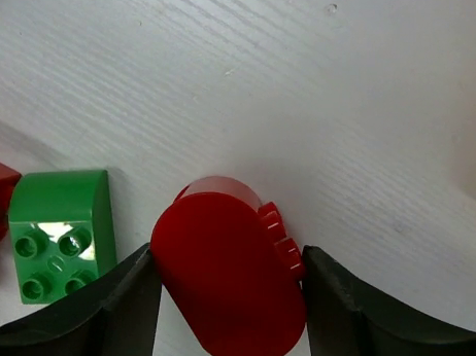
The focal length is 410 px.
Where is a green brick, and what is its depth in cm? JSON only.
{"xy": [60, 213], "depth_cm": 14.2}
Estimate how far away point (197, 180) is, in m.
0.150
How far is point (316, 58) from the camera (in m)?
0.146
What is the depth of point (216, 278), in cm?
13.0
